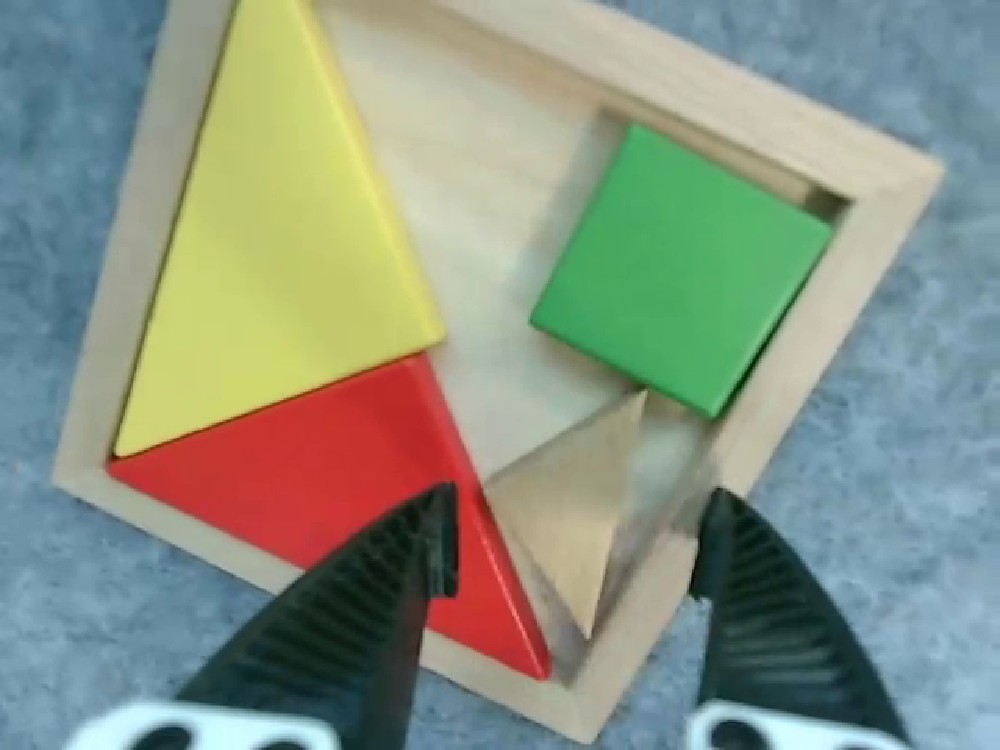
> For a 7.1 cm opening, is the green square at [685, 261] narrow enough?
Yes
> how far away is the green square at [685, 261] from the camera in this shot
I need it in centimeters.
11.1 cm.
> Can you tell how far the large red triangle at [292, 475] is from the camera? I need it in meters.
0.133 m.
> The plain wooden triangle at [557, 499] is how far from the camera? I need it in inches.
It's about 5.1 in away.
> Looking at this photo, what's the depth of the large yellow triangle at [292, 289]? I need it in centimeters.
The depth is 12.3 cm.
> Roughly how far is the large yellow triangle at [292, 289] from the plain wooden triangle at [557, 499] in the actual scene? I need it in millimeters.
Roughly 60 mm in a straight line.
